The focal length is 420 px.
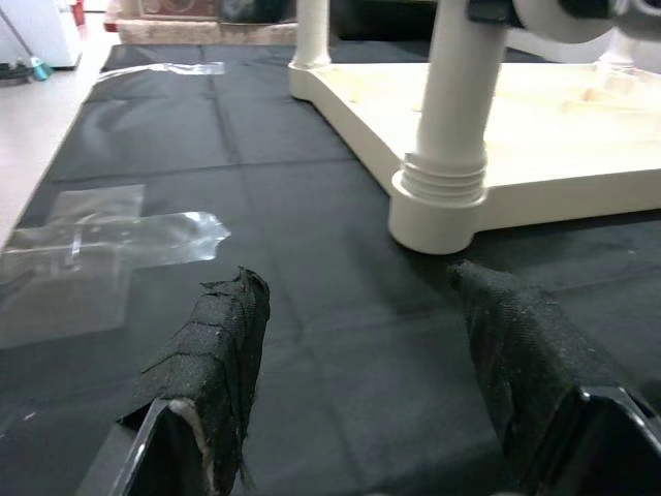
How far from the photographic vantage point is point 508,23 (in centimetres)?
18.1

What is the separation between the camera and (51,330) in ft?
0.63

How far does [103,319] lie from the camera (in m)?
0.20

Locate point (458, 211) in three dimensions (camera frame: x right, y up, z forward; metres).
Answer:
(0.070, 0.021, 0.237)

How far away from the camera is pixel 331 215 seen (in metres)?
0.29

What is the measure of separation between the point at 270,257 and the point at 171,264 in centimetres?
5.5

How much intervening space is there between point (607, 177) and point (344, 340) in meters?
0.20

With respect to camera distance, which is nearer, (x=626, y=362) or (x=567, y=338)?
(x=567, y=338)

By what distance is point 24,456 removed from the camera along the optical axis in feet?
0.48

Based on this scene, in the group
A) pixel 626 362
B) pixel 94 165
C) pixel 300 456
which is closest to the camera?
pixel 300 456

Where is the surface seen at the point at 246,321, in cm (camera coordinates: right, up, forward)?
(-1.7, -1.5, 8.3)

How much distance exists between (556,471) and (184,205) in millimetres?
272

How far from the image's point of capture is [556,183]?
254 millimetres

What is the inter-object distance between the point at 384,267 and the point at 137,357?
13.6 cm

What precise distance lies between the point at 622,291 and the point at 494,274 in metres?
0.19

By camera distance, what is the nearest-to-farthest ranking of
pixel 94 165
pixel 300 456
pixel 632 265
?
pixel 300 456 < pixel 632 265 < pixel 94 165

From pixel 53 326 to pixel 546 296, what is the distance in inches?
8.24

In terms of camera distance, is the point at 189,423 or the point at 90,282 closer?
the point at 189,423

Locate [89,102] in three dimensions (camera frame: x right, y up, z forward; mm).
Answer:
(-277, 164, 469)

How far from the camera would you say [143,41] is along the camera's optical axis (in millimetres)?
1017

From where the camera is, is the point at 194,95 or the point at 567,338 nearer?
the point at 567,338

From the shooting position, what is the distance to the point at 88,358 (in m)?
0.18

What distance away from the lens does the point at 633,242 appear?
0.924 feet
